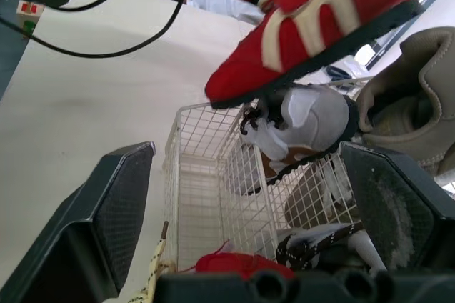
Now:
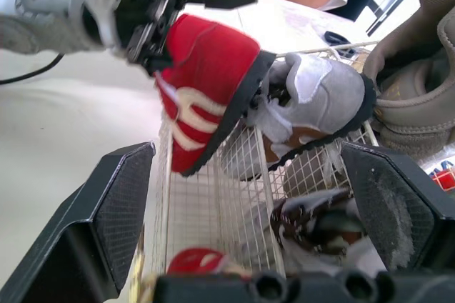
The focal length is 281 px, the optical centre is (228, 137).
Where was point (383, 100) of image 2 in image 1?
[375, 135]
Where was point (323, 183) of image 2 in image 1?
[324, 213]
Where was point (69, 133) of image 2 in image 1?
[83, 161]
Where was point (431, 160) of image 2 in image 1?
hidden
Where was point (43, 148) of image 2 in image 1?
[58, 175]
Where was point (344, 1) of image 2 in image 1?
hidden
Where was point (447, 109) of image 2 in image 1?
[433, 145]
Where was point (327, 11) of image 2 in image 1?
hidden
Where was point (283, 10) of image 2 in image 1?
hidden
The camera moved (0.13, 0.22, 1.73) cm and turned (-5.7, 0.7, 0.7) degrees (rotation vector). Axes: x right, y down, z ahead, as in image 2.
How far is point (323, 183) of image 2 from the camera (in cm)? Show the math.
Match in image 1: (324, 213)
Lens distortion: small
Corrected for the turn = (324, 213) rotated by (5.7, -0.7, -0.7) degrees = (319, 182)
Shift in x = 319 - 323 = -4 px, too small to triangulate
Depth ≈ 24.5 cm
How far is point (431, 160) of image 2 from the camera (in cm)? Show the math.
Match in image 1: hidden, so can't triangulate
Depth ≈ 20.4 cm
